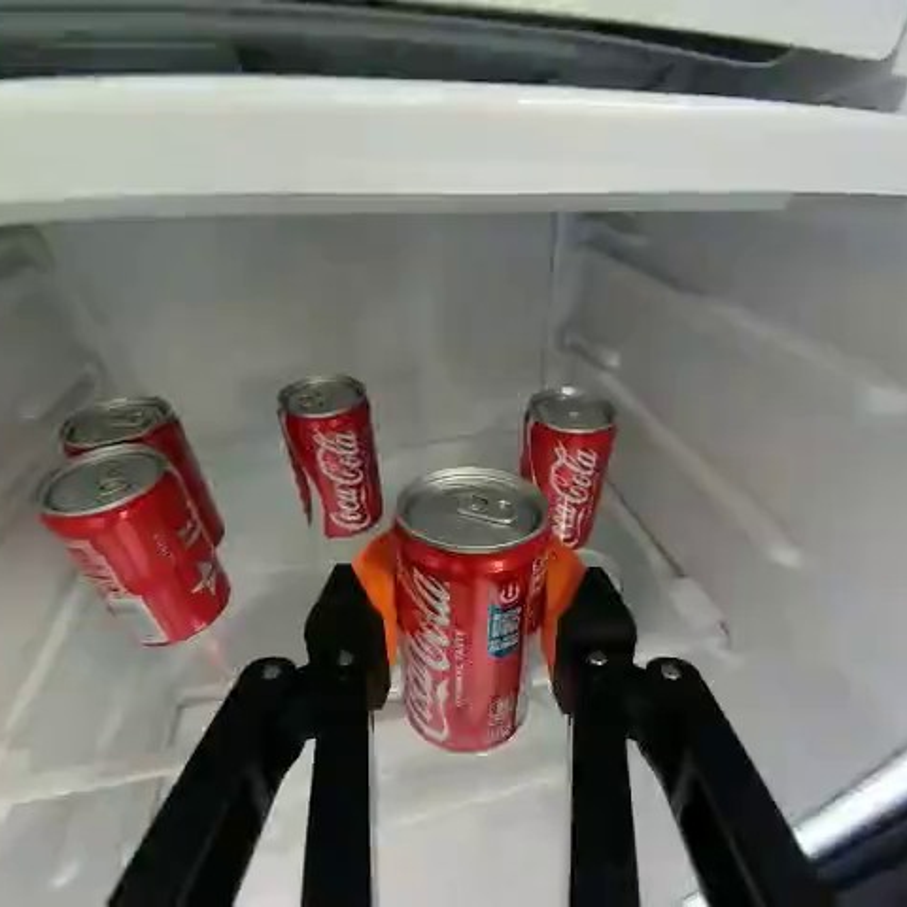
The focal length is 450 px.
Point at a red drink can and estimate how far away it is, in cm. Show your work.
Position in the image: (567, 420)
Endpoints: (521, 455), (606, 475)
Apparent size = sqrt((606 - 521)^2 + (475 - 455)^2) = 87 px
Real size: about 5.5 cm
Distance = focal length * real size / apparent size = 450 * 5.5 / 87 = 28.4 cm
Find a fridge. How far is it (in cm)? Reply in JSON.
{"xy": [766, 225], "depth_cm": 20.5}
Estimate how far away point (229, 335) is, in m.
0.39
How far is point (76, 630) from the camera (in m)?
0.28
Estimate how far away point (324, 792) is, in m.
0.09
